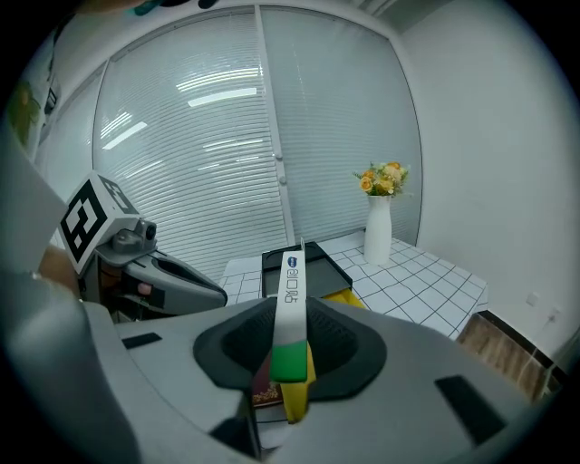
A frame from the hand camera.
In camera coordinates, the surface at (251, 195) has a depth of 0.593 metres.
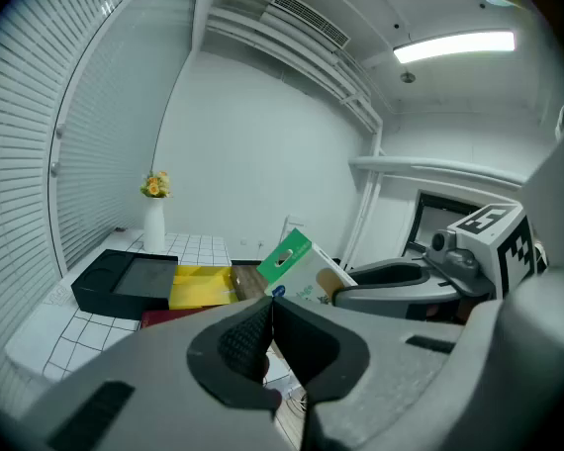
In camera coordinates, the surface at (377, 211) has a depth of 2.416 metres.
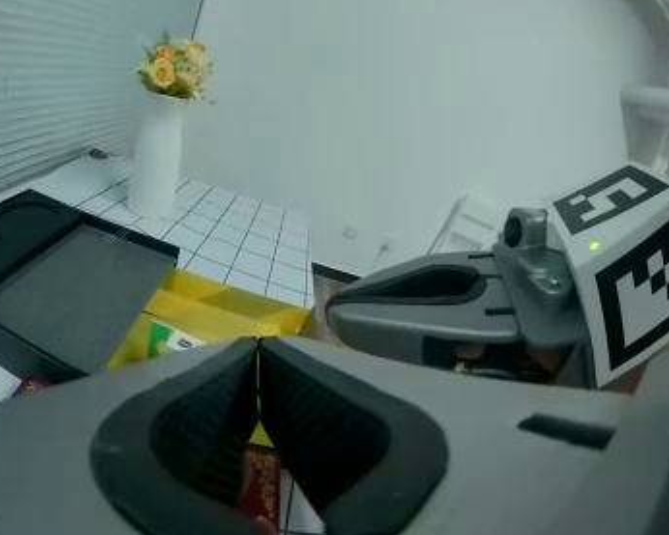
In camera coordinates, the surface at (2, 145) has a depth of 0.284 metres.
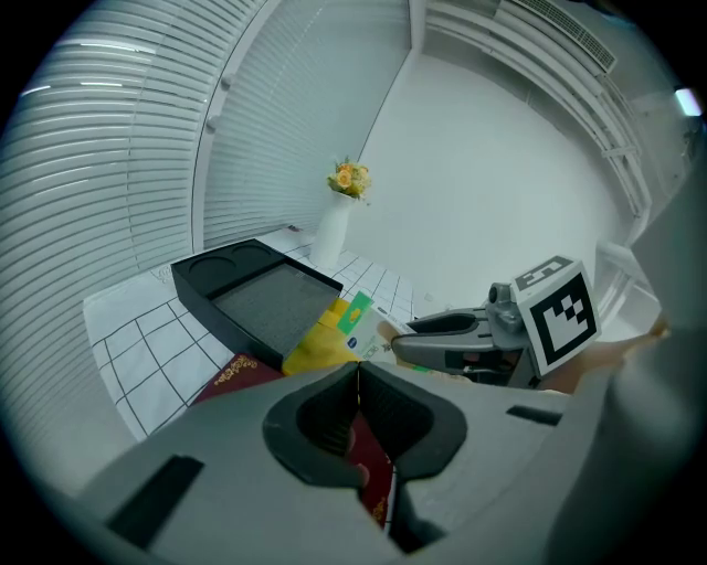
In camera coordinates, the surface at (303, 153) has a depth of 0.596 metres.
